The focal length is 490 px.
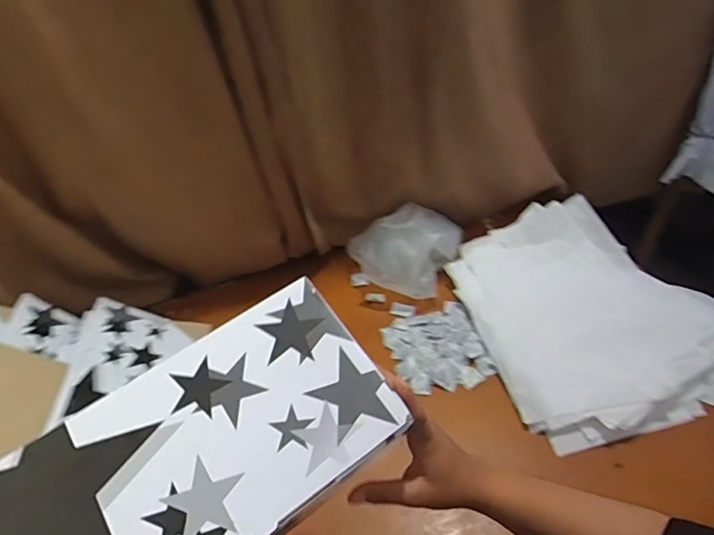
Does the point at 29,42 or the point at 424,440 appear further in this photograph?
the point at 29,42

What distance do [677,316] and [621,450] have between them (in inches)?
9.59

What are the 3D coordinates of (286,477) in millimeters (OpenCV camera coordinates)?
(-48, 144, 333)

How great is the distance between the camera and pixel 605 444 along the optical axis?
26.40 inches

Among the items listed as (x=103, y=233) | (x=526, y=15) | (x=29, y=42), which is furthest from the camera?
(x=526, y=15)

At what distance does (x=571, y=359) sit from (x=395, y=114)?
500 mm

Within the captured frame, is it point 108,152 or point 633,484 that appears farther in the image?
point 108,152

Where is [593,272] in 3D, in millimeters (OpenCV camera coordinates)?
(415, 10, 854)

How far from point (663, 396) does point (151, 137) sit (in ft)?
2.707

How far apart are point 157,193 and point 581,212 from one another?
0.741m

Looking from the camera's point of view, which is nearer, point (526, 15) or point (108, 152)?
point (108, 152)

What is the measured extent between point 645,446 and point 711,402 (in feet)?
0.453

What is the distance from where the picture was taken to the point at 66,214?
0.800 m

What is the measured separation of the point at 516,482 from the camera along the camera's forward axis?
0.420m

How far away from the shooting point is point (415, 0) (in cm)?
69.2

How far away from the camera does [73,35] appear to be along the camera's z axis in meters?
0.595

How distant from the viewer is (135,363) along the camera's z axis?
2.698ft

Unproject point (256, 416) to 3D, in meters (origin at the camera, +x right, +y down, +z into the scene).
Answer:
(-0.072, 0.108, 0.352)

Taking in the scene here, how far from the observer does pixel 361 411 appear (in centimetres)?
35.1

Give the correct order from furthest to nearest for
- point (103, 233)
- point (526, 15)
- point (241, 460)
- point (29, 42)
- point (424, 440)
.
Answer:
point (526, 15) > point (103, 233) > point (29, 42) > point (424, 440) > point (241, 460)

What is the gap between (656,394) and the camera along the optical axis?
67.8 centimetres

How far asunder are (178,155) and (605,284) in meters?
0.743

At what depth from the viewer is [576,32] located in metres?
0.864
